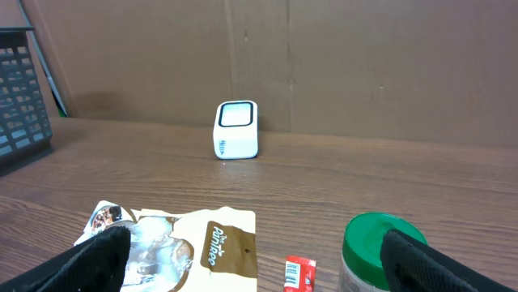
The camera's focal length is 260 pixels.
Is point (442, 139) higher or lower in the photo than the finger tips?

higher

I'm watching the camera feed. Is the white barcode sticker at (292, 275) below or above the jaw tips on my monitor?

below

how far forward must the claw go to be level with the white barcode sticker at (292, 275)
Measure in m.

approx. 0.13 meters

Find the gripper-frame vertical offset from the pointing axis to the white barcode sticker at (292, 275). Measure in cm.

down 17 centimeters

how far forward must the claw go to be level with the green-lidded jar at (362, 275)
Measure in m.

approx. 0.07 meters

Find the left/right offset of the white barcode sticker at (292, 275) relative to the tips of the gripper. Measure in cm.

right 4 centimeters

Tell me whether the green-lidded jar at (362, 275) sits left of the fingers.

nope

